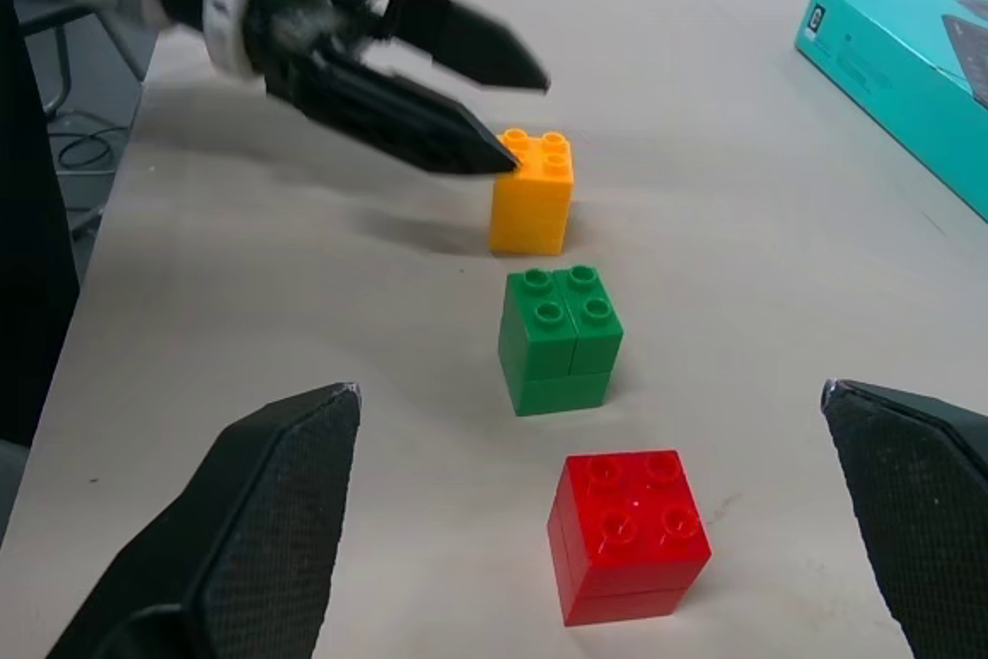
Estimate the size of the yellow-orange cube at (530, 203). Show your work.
Physical span ≈ 4.7 cm
Opposite edges: (525, 253), (539, 136)
Span in the image = √((539 - 525)² + (253 - 136)²) = 118 px
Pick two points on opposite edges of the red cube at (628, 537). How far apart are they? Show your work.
Physical span ≈ 4.5 cm
Opposite edges: (619, 454), (638, 617)
Span in the image = √((638 - 619)² + (617 - 454)²) = 164 px
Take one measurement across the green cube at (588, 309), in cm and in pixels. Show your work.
Physical span ≈ 3.5 cm
Opposite edges: (582, 264), (598, 373)
Span in the image = √((598 - 582)² + (373 - 264)²) = 110 px
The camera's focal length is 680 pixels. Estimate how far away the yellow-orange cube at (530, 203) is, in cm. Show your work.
Distance = focal length × physical span / span in the image = 680 × 4.7 / 118 = 27.1 cm
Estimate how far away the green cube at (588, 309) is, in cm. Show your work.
Distance = focal length × physical span / span in the image = 680 × 3.5 / 110 = 21.6 cm
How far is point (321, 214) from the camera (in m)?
0.284
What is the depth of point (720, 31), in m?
0.483
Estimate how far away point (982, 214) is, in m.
0.347
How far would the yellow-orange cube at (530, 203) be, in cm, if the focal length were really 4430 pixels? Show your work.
Distance = focal length × physical span / span in the image = 4430 × 4.7 / 118 = 176.4 cm
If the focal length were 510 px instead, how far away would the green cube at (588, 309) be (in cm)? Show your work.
Distance = focal length × physical span / span in the image = 510 × 3.5 / 110 = 16.2 cm
